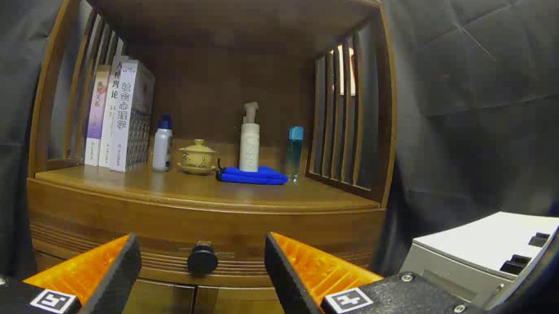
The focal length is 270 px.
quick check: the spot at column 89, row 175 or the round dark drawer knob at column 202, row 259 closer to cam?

round dark drawer knob at column 202, row 259

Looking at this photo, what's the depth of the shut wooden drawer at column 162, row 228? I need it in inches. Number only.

12.5

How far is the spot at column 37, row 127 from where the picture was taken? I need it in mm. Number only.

262

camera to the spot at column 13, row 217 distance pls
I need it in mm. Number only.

583

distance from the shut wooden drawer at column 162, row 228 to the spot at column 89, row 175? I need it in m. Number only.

0.183

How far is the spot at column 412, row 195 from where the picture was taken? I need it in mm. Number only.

1157

